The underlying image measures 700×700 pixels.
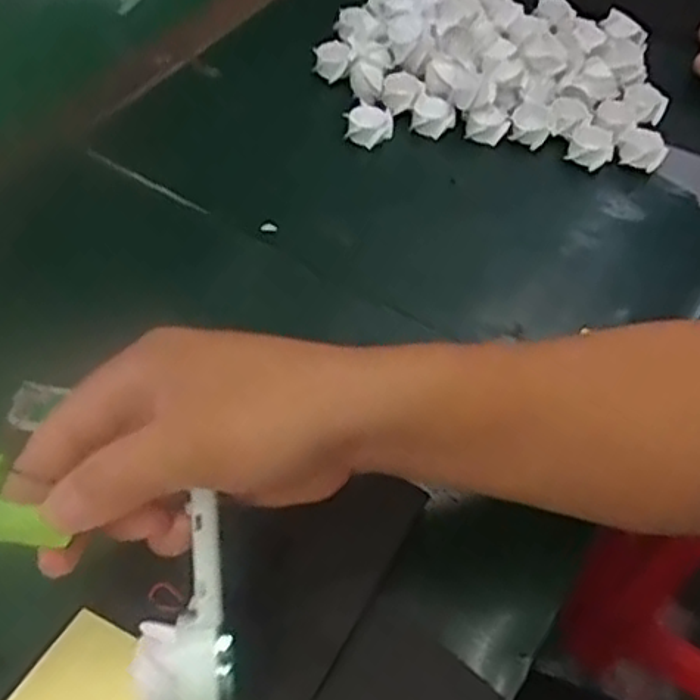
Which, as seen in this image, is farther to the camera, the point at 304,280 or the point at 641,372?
the point at 304,280

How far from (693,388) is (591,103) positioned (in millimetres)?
303

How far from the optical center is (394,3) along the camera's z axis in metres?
0.648

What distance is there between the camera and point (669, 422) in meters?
0.349

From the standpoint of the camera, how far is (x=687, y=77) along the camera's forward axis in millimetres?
644

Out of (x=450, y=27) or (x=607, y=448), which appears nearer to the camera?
(x=607, y=448)

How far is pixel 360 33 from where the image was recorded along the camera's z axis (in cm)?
62.9

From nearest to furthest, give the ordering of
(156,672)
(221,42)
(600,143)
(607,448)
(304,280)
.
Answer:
1. (156,672)
2. (607,448)
3. (304,280)
4. (600,143)
5. (221,42)

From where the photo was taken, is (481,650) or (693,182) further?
(693,182)

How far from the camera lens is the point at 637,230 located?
556 millimetres

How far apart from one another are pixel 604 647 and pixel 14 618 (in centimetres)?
83.5

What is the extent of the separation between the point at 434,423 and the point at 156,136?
364 millimetres

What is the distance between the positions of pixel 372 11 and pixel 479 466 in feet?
1.387

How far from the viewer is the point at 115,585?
1.226 ft

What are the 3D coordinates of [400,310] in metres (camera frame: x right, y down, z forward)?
(0.029, -0.023, 0.496)

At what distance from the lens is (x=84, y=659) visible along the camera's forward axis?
36.6cm

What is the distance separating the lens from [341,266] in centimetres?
51.5

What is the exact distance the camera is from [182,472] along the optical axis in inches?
11.96

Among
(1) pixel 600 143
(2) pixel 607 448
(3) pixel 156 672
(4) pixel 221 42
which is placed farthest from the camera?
(4) pixel 221 42

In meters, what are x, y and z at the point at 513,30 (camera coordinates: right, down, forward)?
(0.117, -0.229, 0.627)

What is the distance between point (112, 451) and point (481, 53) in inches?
16.90

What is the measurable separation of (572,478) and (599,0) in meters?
0.439

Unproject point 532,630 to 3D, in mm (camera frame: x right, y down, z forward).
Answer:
(80, 123, 381)
